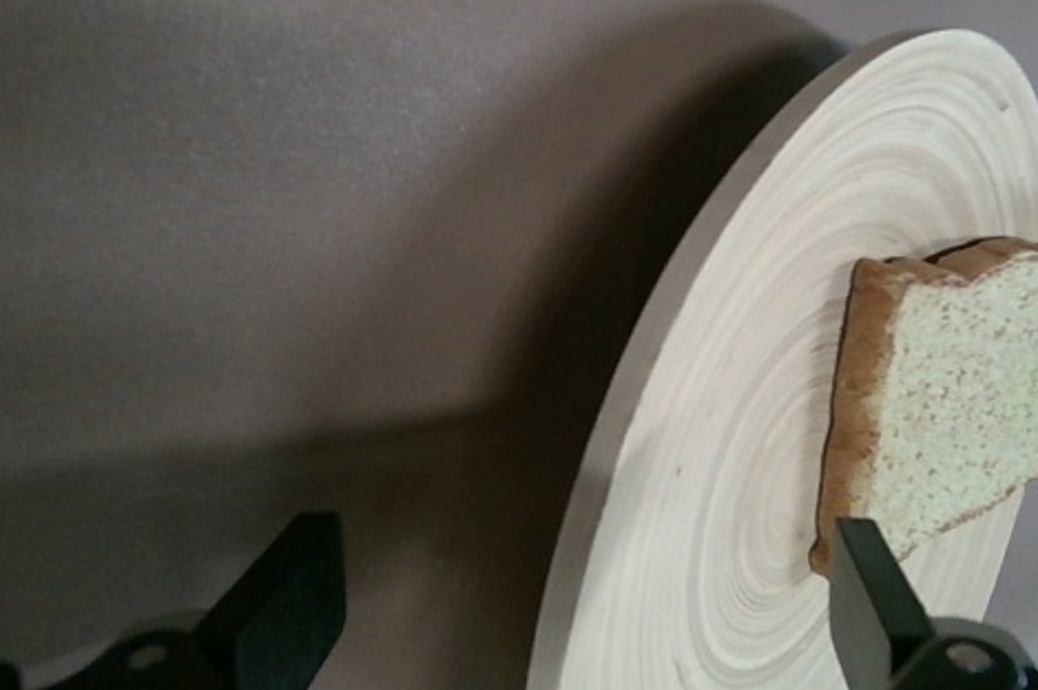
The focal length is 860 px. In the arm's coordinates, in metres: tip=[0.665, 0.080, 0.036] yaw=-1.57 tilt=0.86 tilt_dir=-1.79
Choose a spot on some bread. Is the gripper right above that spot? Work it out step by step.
Bread: pixel (966, 392)
Where the gripper would land: (571, 562)
Error right in the image ~ 0.198 m
Error up in the image ~ -0.032 m, ignoring height (the point only appears above the landing spot because of the viewpoint)
Image right, in the arm's axes = (cos(yaw), sin(yaw)) = (cos(-1.57), sin(-1.57)) = (0.001, -1.000)
Image up, in the arm's axes = (-sin(yaw), cos(yaw)) = (1.000, 0.001)
Move = error right * image right + error up * image up = 0.198 * (0.001, -1.000) + (-0.032) * (1.000, 0.001) = (-0.032, -0.198) m
New position = tip + move = (0.665, 0.080) + (-0.032, -0.198) = (0.633, -0.118) m
Length of the move = sqrt((-0.032)**2 + (-0.198)**2) = 0.201 m
Lined up (within 0.02 m)? 0.201 >= 0.02, so no
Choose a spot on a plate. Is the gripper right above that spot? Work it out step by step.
Plate: pixel (813, 370)
Where the gripper would land: (571, 562)
Error right in the image ~ 0.134 m
Error up in the image ~ -0.010 m, ignoring height (the point only appears above the landing spot because of the viewpoint)
Image right, in the arm's axes = (cos(yaw), sin(yaw)) = (cos(-1.57), sin(-1.57)) = (0.001, -1.000)
Image up, in the arm's axes = (-sin(yaw), cos(yaw)) = (1.000, 0.001)
Move = error right * image right + error up * image up = 0.134 * (0.001, -1.000) + (-0.010) * (1.000, 0.001) = (-0.010, -0.134) m
New position = tip + move = (0.665, 0.080) + (-0.010, -0.134) = (0.655, -0.054) m
Length of the move = sqrt((-0.010)**2 + (-0.134)**2) = 0.134 m
Lined up (within 0.02 m)? 0.134 >= 0.02, so no
